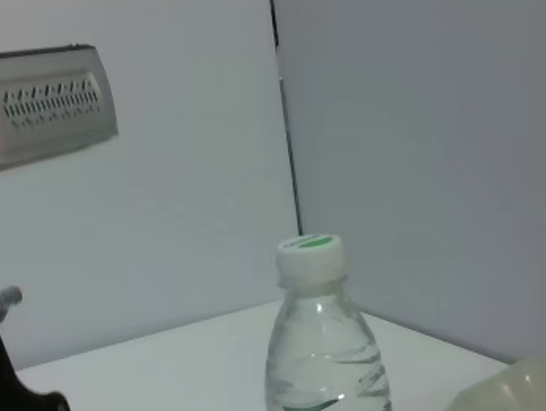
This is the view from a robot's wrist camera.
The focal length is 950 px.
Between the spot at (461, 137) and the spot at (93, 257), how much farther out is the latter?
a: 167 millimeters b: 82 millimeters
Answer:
a
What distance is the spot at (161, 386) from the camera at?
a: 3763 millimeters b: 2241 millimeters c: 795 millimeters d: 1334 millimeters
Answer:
c
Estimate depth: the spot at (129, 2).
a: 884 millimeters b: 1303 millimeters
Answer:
a
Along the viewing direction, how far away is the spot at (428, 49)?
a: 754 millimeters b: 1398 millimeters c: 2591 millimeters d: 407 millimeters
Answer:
a
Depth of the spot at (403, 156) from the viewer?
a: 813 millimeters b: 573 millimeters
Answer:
a
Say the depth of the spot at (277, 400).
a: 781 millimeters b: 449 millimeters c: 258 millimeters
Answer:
b
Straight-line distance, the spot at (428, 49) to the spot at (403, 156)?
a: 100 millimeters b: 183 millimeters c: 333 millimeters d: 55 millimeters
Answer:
a
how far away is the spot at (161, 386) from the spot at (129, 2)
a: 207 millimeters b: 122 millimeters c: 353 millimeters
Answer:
c
